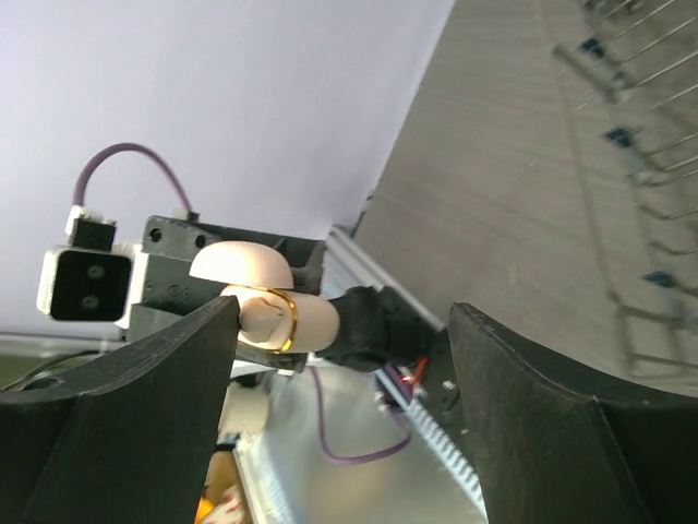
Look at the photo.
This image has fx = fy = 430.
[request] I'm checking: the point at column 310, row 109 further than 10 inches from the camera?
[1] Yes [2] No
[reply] 1
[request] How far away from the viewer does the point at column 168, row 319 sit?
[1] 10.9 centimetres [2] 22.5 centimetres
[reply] 2
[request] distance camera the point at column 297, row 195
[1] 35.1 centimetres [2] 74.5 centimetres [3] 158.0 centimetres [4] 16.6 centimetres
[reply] 2
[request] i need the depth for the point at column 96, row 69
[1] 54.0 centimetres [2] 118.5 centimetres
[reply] 1
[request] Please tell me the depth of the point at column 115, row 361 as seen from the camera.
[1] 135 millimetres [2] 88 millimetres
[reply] 2
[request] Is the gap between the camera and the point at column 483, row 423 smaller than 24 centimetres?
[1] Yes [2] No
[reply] 1
